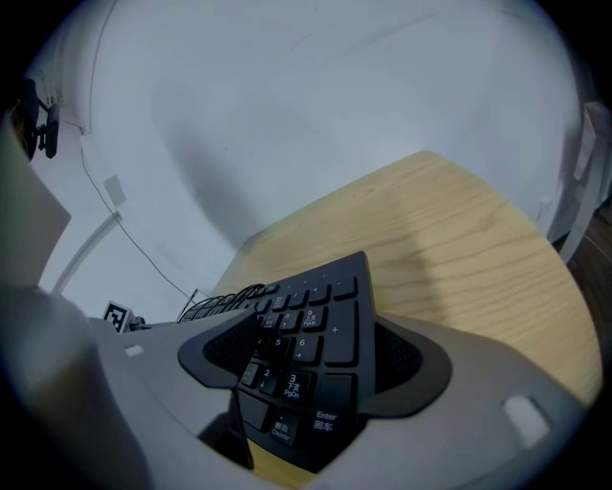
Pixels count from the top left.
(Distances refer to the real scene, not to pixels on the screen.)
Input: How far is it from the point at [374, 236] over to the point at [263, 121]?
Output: approximately 0.294m
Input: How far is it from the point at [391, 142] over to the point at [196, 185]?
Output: approximately 0.518m
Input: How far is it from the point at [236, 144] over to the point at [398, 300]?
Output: approximately 0.392m
